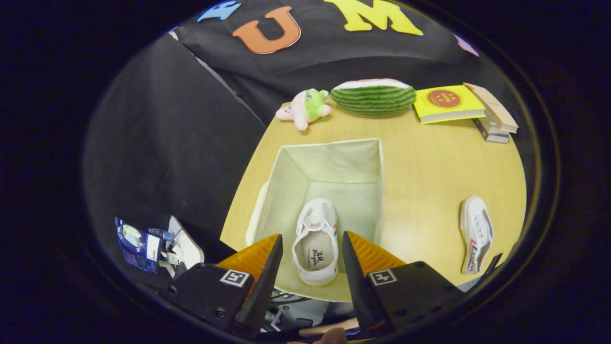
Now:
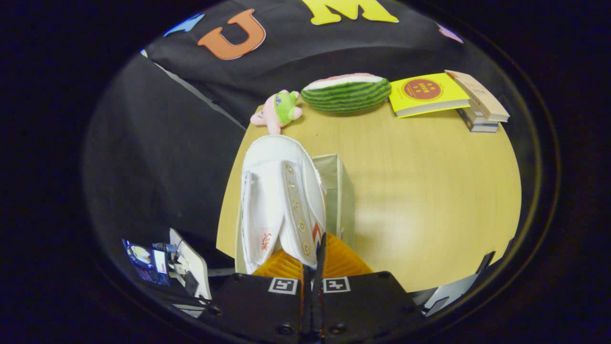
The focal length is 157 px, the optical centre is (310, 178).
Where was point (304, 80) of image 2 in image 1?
[331, 82]
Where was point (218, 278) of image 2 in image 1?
hidden
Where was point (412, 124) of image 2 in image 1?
[434, 130]
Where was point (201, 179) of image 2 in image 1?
[214, 169]
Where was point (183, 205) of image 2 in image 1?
[190, 193]
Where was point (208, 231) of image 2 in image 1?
[213, 223]
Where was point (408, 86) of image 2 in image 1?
[431, 95]
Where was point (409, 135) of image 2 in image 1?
[432, 140]
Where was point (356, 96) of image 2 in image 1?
[386, 98]
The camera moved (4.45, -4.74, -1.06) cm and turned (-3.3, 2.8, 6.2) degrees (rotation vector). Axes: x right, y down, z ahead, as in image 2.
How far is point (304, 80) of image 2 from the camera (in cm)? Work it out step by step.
In image 1: (331, 82)
Lens distortion: too large to triangulate
Depth: about 62.5 cm
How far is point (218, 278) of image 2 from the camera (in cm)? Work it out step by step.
In image 1: hidden, so can't triangulate
Depth: about 82.3 cm
